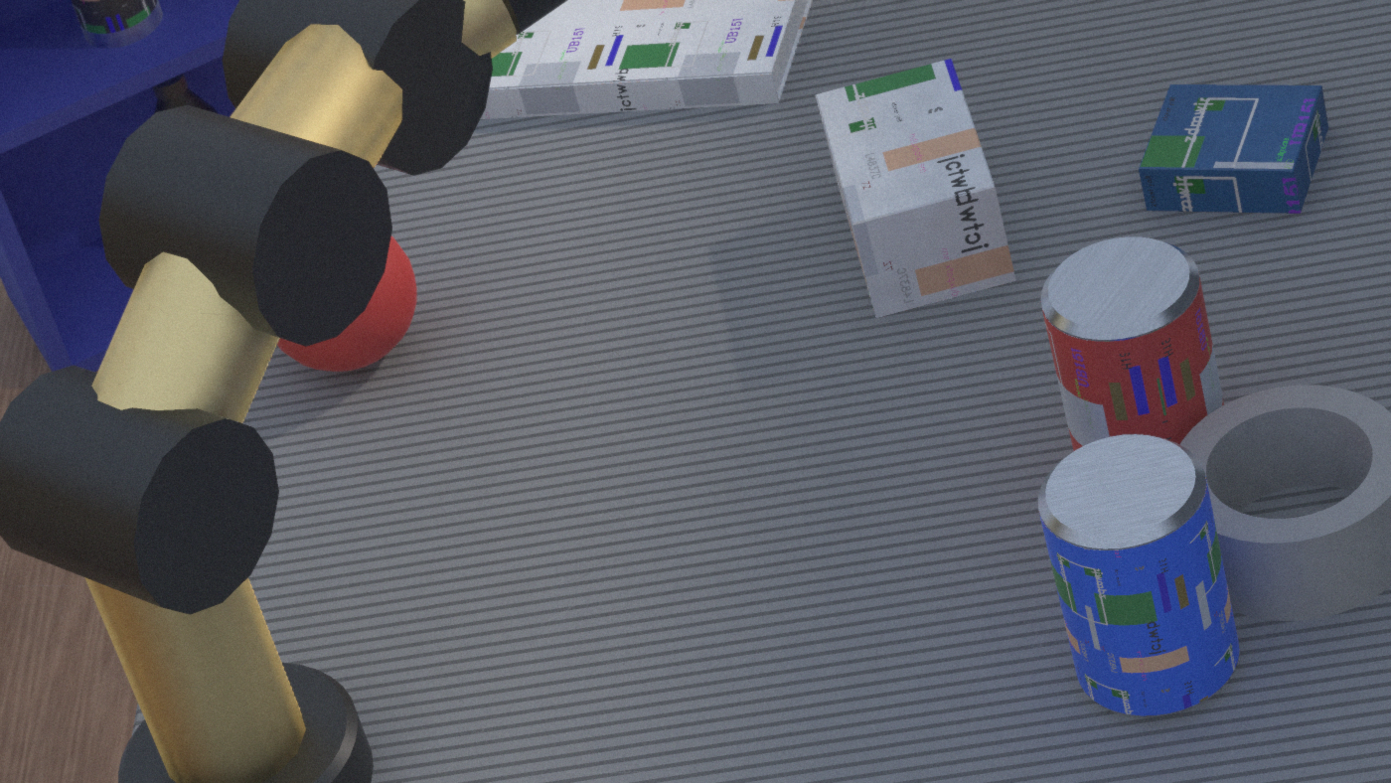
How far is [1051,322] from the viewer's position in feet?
6.364

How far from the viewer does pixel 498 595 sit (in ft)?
6.708

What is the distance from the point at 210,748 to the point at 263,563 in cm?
21.0

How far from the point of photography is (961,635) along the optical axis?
1.949 metres

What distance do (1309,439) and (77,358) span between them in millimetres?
1814

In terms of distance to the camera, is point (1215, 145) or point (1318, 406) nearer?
point (1318, 406)

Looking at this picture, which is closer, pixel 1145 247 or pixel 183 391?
pixel 183 391

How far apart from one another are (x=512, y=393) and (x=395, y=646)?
186 millimetres

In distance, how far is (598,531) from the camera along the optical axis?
206.5cm

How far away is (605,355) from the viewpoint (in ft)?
7.126

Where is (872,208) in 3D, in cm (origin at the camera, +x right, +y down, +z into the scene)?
(8.9, -9.2, 211.2)

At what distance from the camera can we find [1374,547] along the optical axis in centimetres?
189.1

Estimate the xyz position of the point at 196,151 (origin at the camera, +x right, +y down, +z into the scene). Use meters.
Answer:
(-0.218, -0.105, 1.845)

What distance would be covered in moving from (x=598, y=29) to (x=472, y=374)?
0.274 meters

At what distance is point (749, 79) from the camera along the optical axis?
7.558ft

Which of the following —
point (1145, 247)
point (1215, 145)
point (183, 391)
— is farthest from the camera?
point (1215, 145)

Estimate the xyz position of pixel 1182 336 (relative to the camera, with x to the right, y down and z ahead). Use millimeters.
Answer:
(223, -25, 1931)

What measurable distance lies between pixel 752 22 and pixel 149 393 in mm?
614

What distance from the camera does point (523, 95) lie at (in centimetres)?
234.5

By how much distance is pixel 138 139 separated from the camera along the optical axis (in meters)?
1.863

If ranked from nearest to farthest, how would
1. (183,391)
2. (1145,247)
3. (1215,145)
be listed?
1. (183,391)
2. (1145,247)
3. (1215,145)

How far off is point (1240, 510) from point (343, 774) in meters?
0.435
